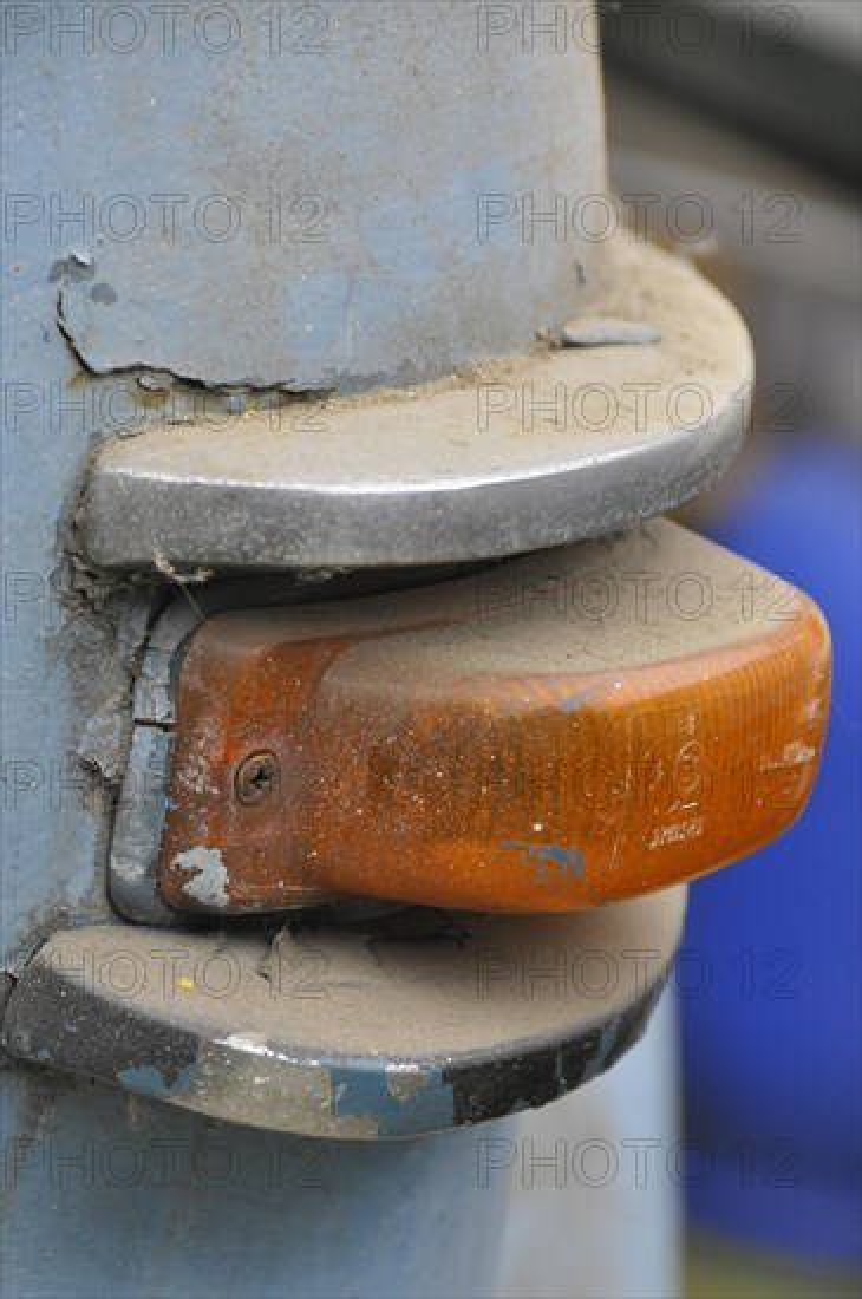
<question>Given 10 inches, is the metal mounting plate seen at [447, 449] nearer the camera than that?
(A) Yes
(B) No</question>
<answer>B</answer>
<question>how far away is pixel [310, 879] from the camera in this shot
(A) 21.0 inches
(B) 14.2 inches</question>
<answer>A</answer>
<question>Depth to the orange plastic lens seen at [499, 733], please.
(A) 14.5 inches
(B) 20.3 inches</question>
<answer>B</answer>
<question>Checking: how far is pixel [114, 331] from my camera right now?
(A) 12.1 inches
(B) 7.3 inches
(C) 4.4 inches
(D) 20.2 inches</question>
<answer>D</answer>
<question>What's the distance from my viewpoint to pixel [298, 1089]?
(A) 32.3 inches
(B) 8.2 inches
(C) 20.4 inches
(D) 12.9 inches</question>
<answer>C</answer>
